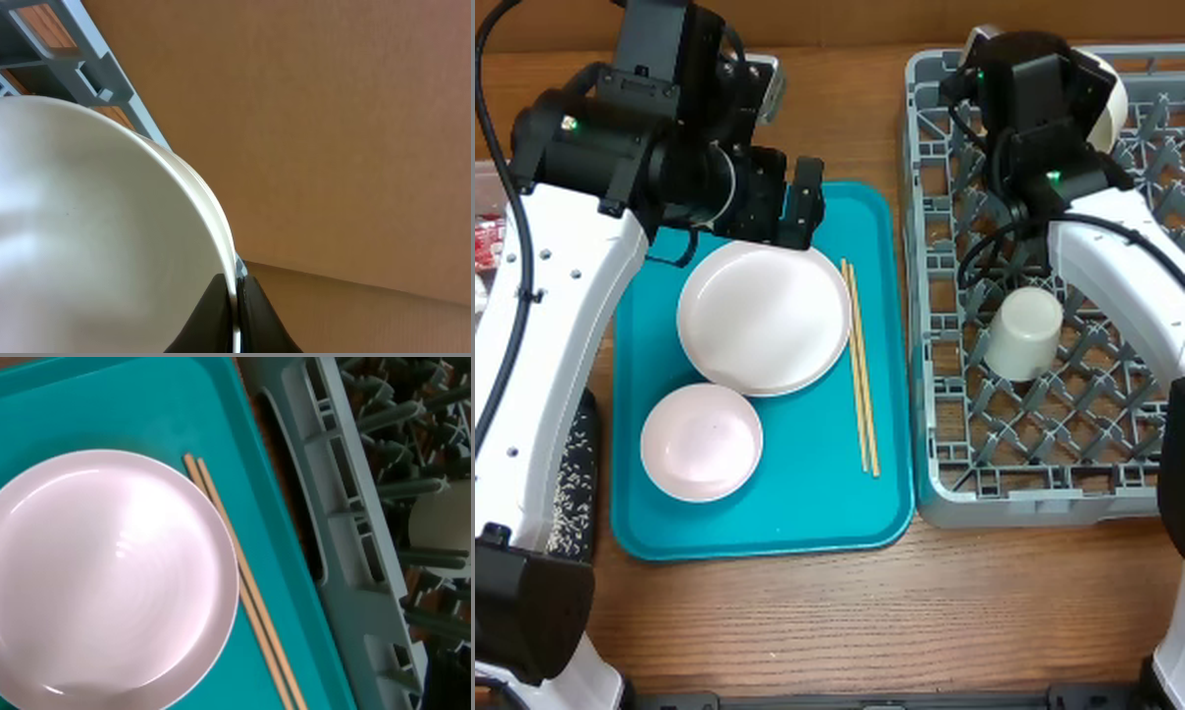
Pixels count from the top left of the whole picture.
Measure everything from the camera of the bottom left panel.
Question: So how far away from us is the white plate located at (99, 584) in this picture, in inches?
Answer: I'd say 12.5 inches.

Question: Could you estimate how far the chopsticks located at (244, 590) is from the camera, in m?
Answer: Somewhere near 0.346 meters.

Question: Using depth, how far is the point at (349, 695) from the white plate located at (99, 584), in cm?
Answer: It comes to 21.0 centimeters.

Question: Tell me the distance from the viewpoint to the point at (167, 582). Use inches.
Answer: That's 13.0 inches.

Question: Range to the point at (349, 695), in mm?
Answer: It's 362 millimeters away.

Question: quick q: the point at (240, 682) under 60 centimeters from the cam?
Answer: Yes.

